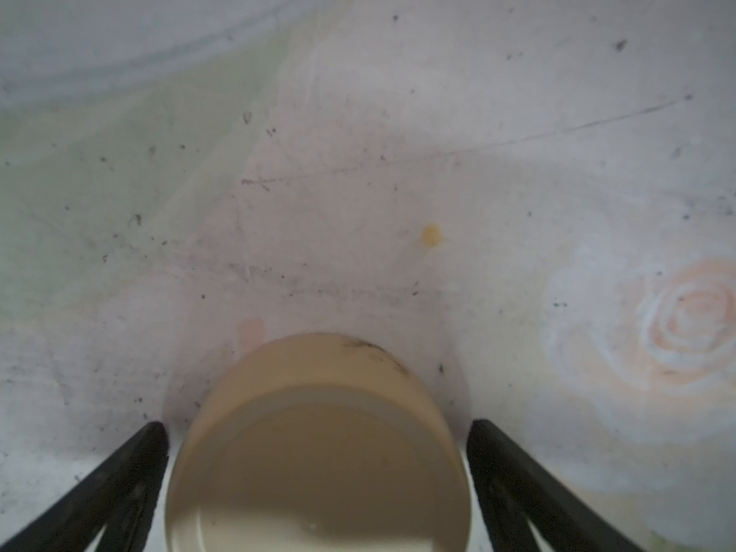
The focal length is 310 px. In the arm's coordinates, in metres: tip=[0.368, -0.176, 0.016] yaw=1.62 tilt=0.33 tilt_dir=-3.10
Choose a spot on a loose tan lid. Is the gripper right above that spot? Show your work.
Loose tan lid: at (320, 453)
Going straight down, the gripper lands at: (322, 441)
Gap right in the picture ≈ 0.000 m
Gap up in the picture ≈ 0.011 m (as if seen from straight overhead; perspective puts the point's pixel below the landing spot)
Picture right, in the arm's axes = (cos(yaw), sin(yaw)) = (cos(1.62), sin(1.62)) = (-0.049, 0.999)
Picture up, in the arm's axes = (-sin(yaw), cos(yaw)) = (-0.999, -0.049)
Move = gap right · picture right + gap up · picture up = 0.000 · (-0.049, 0.999) + 0.011 · (-0.999, -0.049) = (-0.011, -0.001) m
Goal = tip + move = (0.368, -0.176) + (-0.011, -0.001) = (0.357, -0.177) m
Length of the move = √((-0.011)² + (-0.001)²) = 0.011 m
Lined up (within 0.02 m)? 0.011 < 0.02, so yes
